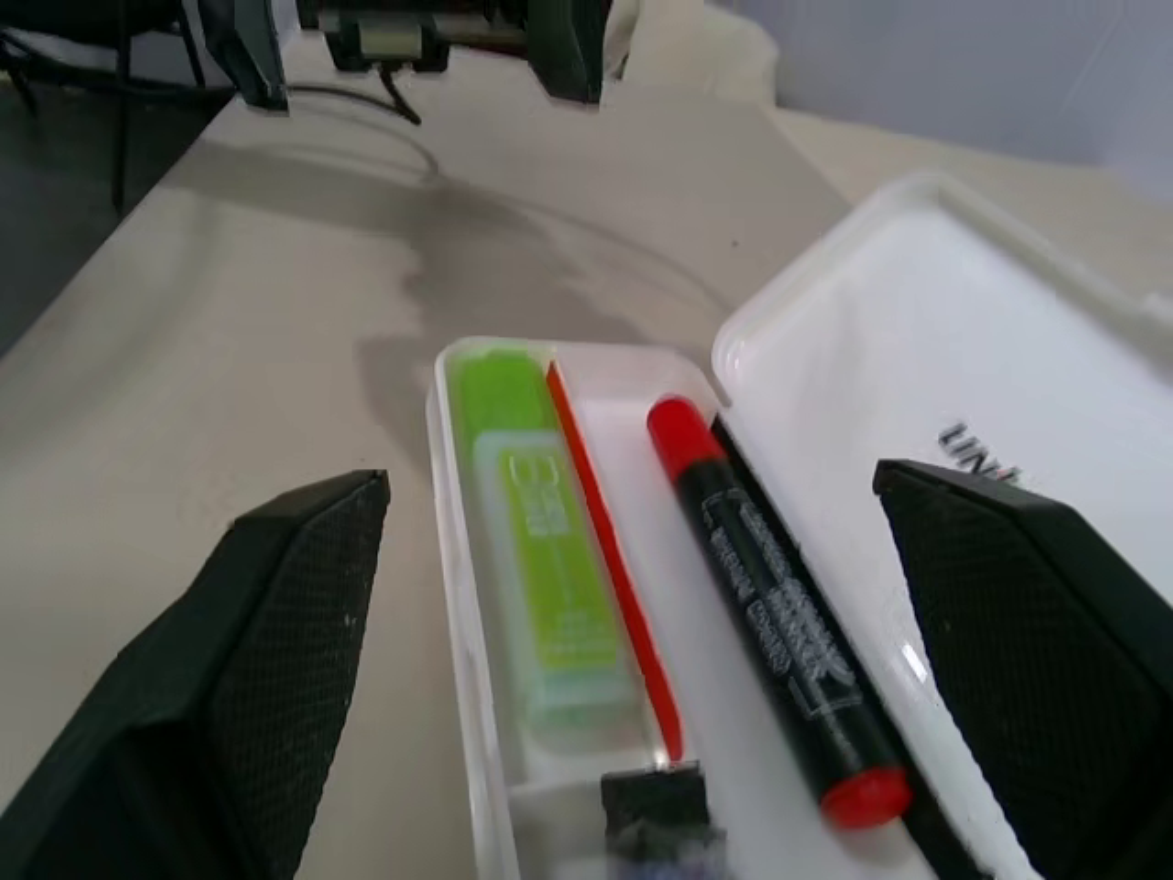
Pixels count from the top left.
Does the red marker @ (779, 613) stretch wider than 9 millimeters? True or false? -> true
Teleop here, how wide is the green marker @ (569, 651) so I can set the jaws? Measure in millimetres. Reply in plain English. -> The green marker @ (569, 651) has a width of 24 millimeters.
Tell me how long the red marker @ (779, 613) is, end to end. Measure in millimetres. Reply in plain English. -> The physical length of the red marker @ (779, 613) comes to roughly 124 millimeters.
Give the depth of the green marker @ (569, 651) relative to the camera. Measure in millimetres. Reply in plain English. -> The camera sees the green marker @ (569, 651) at a depth of 149 millimeters.
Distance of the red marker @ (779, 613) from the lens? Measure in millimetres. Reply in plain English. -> Relative to the camera, the red marker @ (779, 613) sits at a depth of 165 millimeters.
